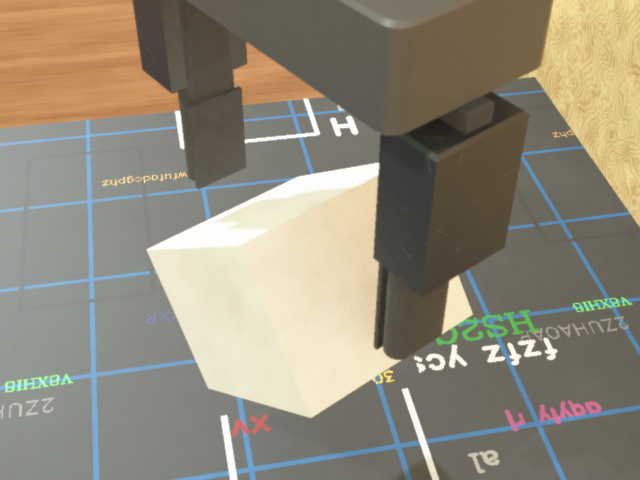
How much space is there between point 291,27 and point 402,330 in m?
0.094

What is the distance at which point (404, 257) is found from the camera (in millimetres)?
228

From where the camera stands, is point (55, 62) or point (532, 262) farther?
point (55, 62)

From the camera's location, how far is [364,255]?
0.280m

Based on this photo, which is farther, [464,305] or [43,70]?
[43,70]

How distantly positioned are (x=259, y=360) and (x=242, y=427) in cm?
9.2

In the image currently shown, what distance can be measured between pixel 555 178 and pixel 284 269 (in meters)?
0.265

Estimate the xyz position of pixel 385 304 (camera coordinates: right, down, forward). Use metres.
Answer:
(0.018, 0.018, 0.259)

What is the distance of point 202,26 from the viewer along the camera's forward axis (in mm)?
290

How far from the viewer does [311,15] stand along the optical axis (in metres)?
0.197

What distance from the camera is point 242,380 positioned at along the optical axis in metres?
0.303

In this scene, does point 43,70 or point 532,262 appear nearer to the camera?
point 532,262

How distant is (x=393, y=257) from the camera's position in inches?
9.12

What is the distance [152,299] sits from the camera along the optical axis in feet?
1.372

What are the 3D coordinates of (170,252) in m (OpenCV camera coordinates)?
(-0.050, 0.004, 0.306)

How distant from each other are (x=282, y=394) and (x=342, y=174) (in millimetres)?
80

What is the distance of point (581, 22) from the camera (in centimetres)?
49.7
